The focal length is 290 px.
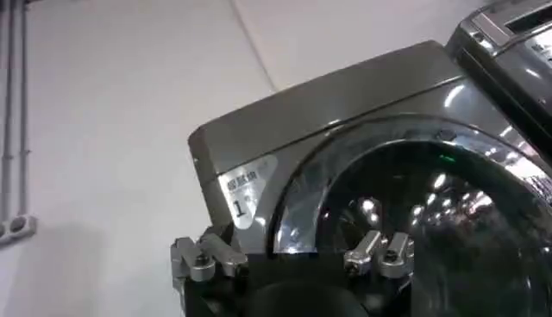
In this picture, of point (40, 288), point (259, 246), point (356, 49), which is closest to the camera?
point (259, 246)

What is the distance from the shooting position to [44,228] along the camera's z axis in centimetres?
127.9

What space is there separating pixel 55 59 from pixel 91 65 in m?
0.257

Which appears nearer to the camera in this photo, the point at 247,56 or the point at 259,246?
the point at 259,246

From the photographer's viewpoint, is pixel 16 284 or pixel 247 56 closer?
pixel 16 284

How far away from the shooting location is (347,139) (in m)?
0.561

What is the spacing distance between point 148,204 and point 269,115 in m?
0.942

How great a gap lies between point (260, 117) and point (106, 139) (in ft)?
3.986

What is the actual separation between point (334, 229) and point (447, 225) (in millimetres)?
230

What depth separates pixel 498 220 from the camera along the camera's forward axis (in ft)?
1.737

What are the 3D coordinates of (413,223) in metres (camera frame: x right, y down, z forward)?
(0.270, 0.121, 0.560)

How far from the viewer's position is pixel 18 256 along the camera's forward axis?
4.028 feet

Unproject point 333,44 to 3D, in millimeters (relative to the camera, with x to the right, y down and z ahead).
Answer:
(348, -725, 1745)

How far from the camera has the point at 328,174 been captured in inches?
20.65

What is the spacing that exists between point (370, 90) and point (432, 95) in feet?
0.450

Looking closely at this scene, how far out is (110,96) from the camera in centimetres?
162.8

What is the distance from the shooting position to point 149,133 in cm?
150.0

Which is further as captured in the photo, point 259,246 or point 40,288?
point 40,288

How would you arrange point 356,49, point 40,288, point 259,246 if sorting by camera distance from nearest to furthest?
point 259,246 → point 40,288 → point 356,49

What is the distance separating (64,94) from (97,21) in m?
0.644

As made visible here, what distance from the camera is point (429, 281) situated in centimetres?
52.2

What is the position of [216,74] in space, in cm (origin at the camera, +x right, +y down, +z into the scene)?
(-35.3, -51.7, 167.5)

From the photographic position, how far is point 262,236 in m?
0.526
